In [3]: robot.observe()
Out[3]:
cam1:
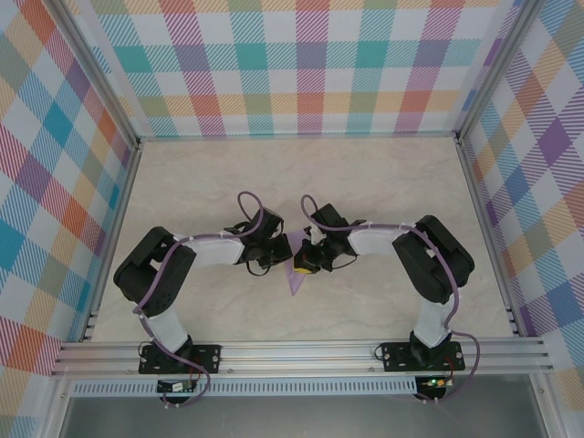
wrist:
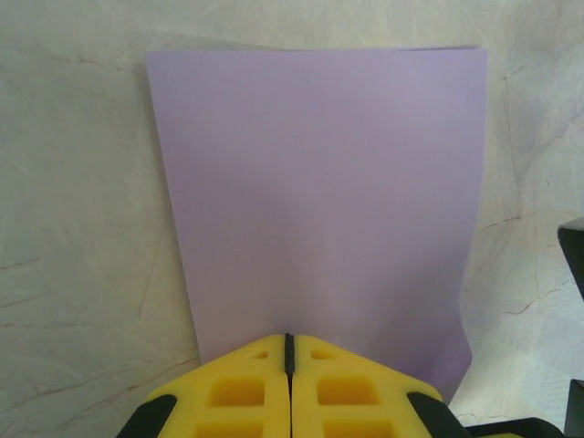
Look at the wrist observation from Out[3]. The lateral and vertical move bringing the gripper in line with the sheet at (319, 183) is 0.7 cm right and 4.2 cm up.
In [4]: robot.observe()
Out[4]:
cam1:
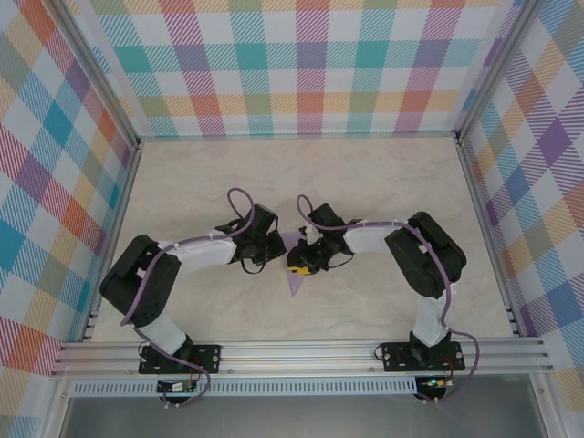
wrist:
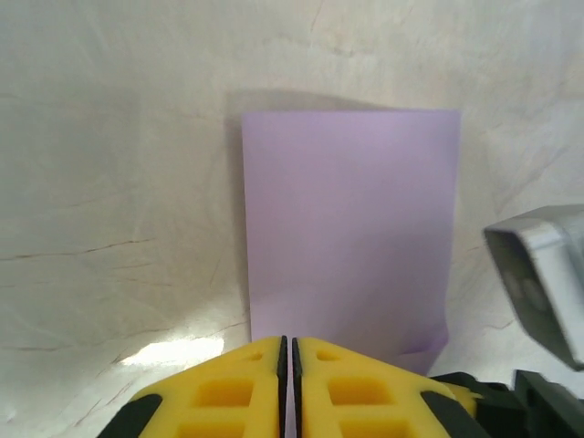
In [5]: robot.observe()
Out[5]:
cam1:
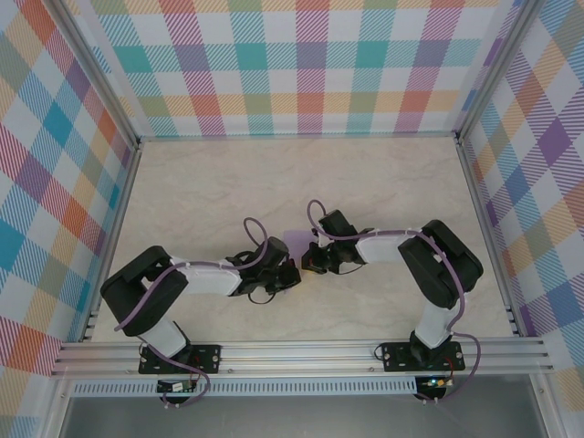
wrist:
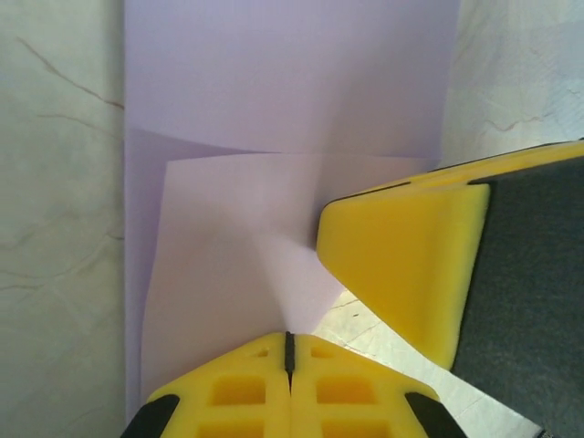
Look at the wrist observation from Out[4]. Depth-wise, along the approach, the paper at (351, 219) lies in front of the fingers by 4.5 cm.
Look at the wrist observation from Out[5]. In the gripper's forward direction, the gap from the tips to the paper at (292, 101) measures 1.5 cm.
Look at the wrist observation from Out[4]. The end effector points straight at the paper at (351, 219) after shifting 2.2 cm right and 1.7 cm up.
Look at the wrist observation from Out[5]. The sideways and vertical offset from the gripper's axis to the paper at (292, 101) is 0.0 cm right and 6.1 cm up.
